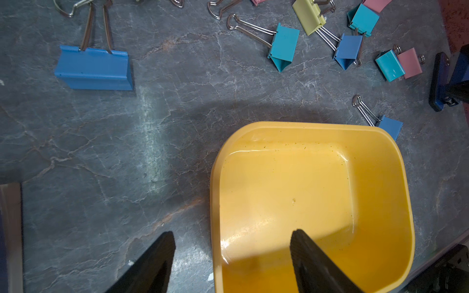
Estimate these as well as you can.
Q1. With y measured upward from the image's bottom edge, which of the light blue clip @ (386,60) or the teal clip @ (362,16) comes first when sorting by y ascending?
A1. the light blue clip

Q2. Say someone nudges the light blue clip @ (386,60) straight away from the middle of the picture. Would it slide right or left?
A2. right

Q3. Suppose you tipped the photo onto its side so its top edge faced right. Which of the teal clip @ (362,16) or the light blue clip @ (386,60) would sit nearer the right edge?
A3. the teal clip

